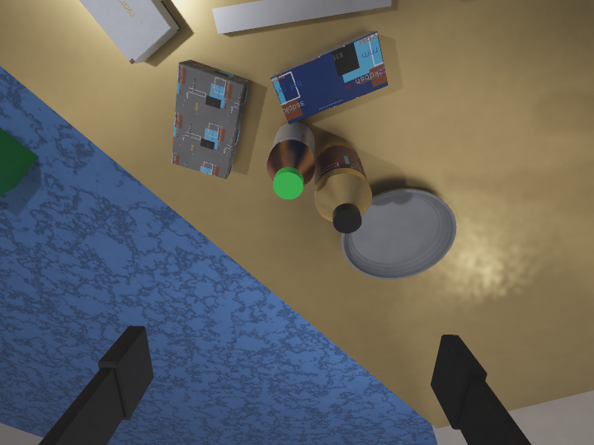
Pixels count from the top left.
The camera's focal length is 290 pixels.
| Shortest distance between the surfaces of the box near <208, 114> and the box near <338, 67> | 3.3 cm |
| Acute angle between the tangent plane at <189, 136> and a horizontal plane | 0° |
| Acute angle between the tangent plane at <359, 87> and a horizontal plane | 0° |
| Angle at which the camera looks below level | 56° |
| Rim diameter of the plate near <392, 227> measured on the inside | 17.4 cm |
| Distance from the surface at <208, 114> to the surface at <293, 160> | 14.1 cm |
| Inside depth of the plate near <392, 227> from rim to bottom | 2.0 cm |
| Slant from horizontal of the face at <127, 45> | 0° |
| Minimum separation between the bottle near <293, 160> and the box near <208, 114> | 5.0 cm |
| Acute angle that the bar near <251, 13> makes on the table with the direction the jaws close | 9° |
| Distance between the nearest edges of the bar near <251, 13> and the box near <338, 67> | 2.0 cm |
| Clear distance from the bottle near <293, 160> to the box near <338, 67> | 0.5 cm |
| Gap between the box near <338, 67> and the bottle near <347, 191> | 5.6 cm |
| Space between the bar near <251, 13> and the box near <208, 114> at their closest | 3.9 cm |
